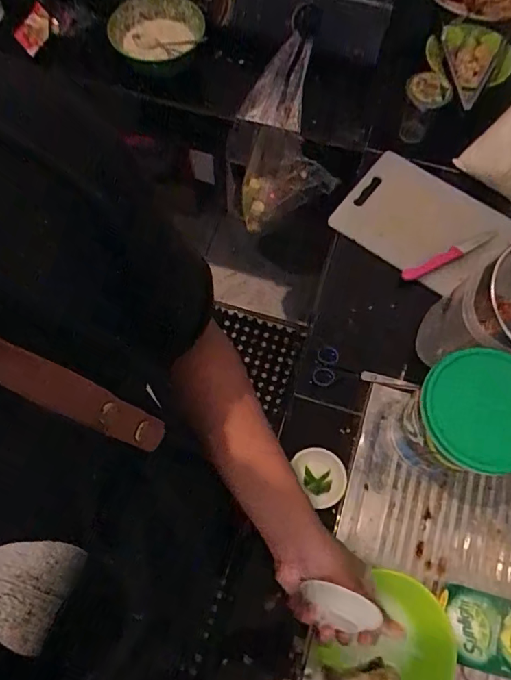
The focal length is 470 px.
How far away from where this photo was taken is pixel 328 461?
637 mm

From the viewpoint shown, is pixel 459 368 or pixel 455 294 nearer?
pixel 459 368

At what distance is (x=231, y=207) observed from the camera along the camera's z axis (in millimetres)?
1687

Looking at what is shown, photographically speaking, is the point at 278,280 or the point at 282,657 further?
the point at 278,280

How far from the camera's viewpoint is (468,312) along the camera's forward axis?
58.1 cm

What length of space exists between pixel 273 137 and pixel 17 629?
926 millimetres

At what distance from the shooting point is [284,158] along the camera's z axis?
0.97 metres

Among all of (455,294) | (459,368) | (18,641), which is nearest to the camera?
(18,641)

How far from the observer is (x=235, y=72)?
3.290 feet

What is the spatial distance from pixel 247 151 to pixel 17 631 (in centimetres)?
95.3

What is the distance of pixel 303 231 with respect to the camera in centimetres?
109.1

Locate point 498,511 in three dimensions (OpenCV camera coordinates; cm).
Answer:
(34.6, 24.6, 67.4)

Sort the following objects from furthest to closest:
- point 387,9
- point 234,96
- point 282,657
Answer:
point 234,96
point 387,9
point 282,657

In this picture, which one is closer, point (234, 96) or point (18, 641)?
point (18, 641)

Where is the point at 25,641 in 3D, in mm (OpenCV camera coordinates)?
(-117, 154, 231)

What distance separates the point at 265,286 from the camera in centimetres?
169.5

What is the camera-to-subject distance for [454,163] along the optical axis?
2.841 feet

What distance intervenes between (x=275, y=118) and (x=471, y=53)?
1.273 feet

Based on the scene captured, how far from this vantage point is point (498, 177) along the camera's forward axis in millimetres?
841

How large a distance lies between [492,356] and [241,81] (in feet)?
2.54

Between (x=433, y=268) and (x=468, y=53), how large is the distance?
50.7 centimetres

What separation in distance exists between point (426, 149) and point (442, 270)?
0.33 meters

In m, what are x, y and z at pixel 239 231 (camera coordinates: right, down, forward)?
(-0.058, -0.391, 1.728)
